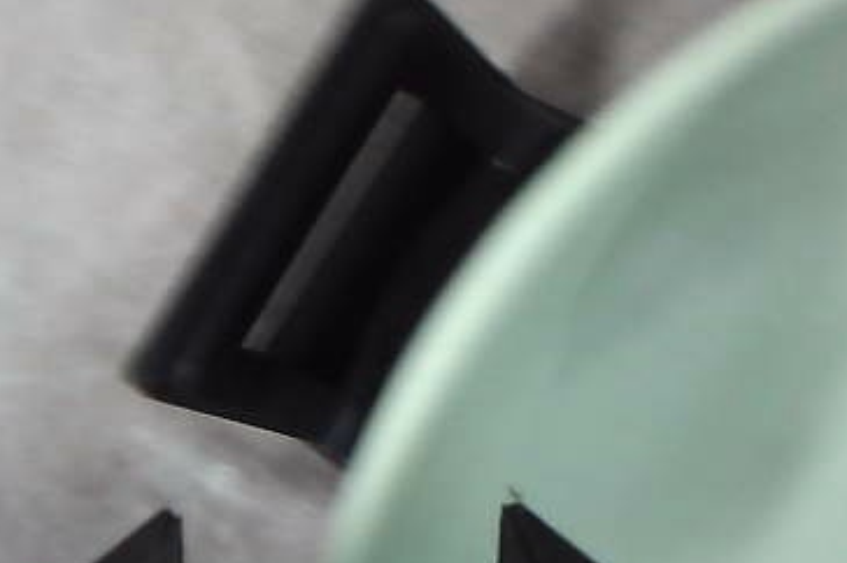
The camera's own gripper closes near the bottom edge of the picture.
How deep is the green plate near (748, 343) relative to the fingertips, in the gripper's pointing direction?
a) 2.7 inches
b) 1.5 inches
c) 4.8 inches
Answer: b
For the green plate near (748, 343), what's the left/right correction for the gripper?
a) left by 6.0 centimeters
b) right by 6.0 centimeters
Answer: b
